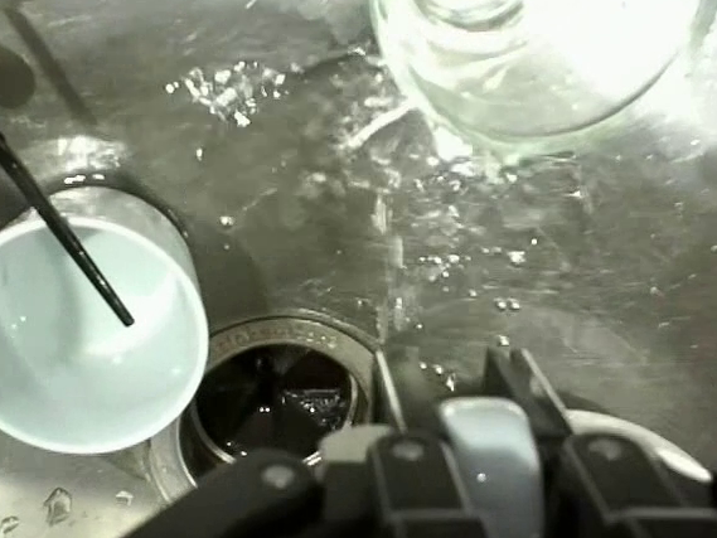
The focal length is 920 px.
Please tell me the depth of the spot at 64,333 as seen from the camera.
approx. 308 mm
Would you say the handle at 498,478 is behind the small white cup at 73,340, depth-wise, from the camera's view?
no
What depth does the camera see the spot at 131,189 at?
approx. 361 mm
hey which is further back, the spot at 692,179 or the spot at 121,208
the spot at 692,179
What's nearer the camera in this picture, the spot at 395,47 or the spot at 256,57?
the spot at 395,47
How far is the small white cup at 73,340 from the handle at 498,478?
approx. 210 mm
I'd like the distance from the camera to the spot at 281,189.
approx. 369 mm
